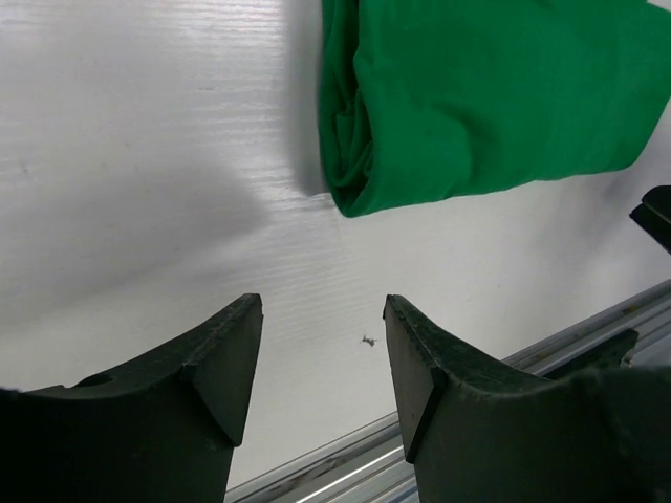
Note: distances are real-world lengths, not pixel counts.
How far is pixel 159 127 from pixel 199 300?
73 millimetres

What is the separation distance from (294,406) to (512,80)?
0.644ft

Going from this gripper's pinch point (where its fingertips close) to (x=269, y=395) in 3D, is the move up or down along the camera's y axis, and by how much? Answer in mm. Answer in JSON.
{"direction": "down", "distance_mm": 58}

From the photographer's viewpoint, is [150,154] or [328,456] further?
[328,456]

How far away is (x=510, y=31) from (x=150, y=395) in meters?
0.176

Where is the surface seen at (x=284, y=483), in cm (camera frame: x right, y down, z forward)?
(-3.4, 14.1, 25.4)

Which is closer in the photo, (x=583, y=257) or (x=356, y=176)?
(x=356, y=176)

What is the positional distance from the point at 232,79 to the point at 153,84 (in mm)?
28

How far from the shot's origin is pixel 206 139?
156 millimetres

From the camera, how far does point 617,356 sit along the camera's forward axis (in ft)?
1.509

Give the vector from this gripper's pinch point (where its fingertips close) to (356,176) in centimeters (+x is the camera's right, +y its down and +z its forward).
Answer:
(1.4, -5.0, 2.3)

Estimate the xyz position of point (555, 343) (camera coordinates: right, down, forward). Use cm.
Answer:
(20.6, 8.1, 38.6)

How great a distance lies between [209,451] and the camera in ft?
0.314

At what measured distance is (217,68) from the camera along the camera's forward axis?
0.487 ft

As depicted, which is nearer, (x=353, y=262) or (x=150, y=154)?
(x=150, y=154)

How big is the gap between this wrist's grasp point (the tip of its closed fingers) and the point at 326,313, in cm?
7.3

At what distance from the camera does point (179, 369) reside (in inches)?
3.21

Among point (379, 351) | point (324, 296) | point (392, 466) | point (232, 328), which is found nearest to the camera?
point (232, 328)

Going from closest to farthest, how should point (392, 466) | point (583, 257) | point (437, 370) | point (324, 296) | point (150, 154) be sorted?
1. point (437, 370)
2. point (150, 154)
3. point (324, 296)
4. point (392, 466)
5. point (583, 257)

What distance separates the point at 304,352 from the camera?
0.730ft

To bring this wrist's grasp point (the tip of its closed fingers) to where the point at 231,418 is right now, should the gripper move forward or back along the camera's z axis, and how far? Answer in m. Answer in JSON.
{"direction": "back", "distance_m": 0.036}

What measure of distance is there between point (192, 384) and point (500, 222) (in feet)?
0.778

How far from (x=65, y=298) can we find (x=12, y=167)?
0.049 m

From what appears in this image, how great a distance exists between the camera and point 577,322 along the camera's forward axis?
0.396 m

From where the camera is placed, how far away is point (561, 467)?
4.4cm

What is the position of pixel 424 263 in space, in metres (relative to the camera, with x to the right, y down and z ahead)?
(0.051, 0.004, 0.247)

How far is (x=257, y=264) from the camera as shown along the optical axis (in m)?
0.187
